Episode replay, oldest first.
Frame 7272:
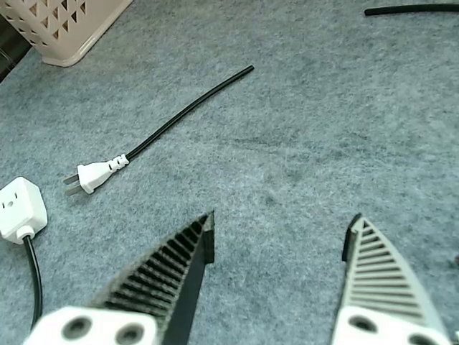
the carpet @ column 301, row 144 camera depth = 0.211 metres
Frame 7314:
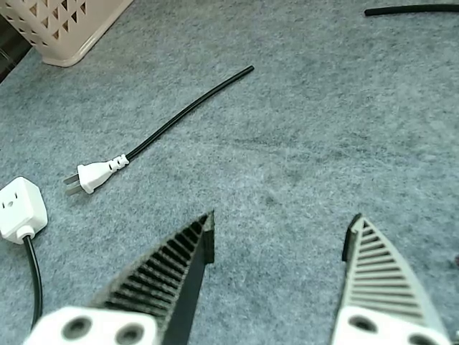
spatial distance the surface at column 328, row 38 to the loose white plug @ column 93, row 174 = 0.208 metres
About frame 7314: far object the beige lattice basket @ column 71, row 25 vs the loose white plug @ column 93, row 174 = the beige lattice basket
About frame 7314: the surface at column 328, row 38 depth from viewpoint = 0.259 metres
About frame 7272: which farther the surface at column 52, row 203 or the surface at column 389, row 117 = the surface at column 52, row 203
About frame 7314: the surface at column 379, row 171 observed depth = 0.189 metres
